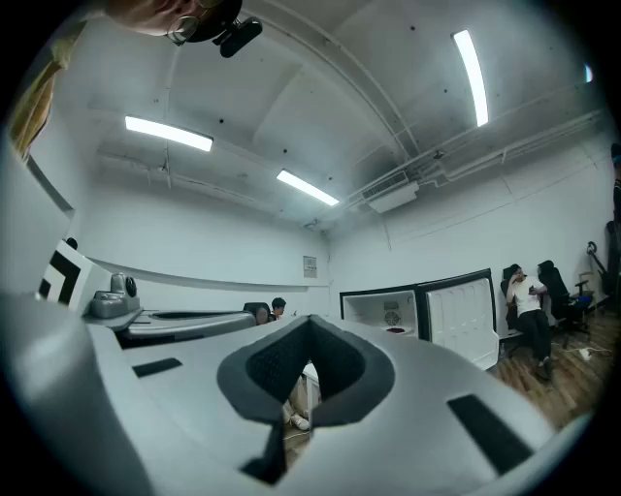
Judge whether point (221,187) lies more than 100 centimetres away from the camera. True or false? True
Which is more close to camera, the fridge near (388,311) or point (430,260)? The fridge near (388,311)
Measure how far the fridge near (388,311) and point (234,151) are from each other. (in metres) 2.537 metres
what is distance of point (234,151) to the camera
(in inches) 69.3 inches
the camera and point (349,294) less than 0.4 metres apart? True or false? False
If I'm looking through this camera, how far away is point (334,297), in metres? 3.657 metres
